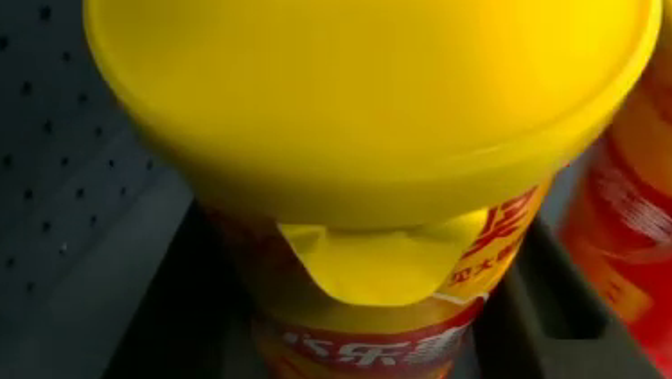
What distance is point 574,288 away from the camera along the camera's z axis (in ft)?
0.290

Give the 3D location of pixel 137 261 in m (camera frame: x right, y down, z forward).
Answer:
(-0.117, 0.043, 0.338)

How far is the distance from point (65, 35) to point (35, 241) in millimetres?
112

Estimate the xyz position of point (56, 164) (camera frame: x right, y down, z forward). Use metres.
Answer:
(-0.149, -0.013, 0.304)

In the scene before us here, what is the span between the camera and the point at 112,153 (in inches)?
13.12

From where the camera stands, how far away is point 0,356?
0.991 ft

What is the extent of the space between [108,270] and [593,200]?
270mm

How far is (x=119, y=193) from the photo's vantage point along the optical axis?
350mm

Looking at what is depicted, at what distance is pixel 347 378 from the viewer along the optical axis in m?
0.098

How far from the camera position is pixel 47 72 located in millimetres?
281

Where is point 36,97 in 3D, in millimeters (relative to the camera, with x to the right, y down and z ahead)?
(-147, -45, 279)

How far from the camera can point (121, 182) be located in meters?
0.348

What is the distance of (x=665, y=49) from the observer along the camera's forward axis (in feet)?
0.391

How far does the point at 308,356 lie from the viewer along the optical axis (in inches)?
3.73

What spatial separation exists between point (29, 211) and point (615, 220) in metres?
0.275
